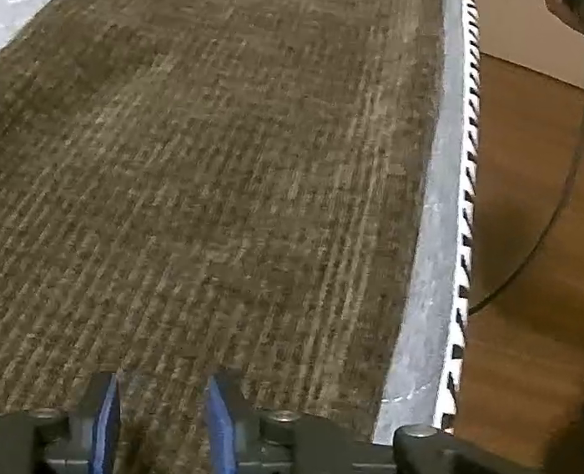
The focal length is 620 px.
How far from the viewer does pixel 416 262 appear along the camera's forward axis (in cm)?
22.5

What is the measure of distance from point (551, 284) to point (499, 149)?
0.975ft

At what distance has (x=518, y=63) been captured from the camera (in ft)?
4.084

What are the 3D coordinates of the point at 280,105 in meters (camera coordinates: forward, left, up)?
(0.279, 0.004, 0.059)

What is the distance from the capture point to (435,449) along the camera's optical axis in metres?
0.092

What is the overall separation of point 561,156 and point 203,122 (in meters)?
1.009

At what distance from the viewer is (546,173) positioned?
106.5cm

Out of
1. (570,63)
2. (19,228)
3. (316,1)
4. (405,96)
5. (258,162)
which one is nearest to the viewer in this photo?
(19,228)

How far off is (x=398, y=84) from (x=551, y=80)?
1104 mm

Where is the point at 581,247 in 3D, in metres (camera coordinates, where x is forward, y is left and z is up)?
(0.962, -0.486, -0.016)

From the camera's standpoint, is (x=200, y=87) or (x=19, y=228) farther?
(x=200, y=87)

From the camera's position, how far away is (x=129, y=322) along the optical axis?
7.52 inches

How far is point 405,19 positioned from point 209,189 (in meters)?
0.198

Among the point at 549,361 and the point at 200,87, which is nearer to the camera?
the point at 200,87

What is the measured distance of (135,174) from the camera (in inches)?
9.39

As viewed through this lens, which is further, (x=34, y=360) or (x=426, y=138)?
(x=426, y=138)

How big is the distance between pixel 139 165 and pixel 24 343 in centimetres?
9.2

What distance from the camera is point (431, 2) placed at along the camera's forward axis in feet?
1.254

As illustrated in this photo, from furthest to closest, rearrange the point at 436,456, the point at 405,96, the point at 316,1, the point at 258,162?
1. the point at 316,1
2. the point at 405,96
3. the point at 258,162
4. the point at 436,456

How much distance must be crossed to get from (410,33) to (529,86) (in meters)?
1.021

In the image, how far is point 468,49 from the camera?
0.359 metres

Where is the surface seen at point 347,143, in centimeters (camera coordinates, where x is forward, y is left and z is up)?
(26.6, -2.4, 4.0)

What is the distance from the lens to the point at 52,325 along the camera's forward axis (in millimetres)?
184
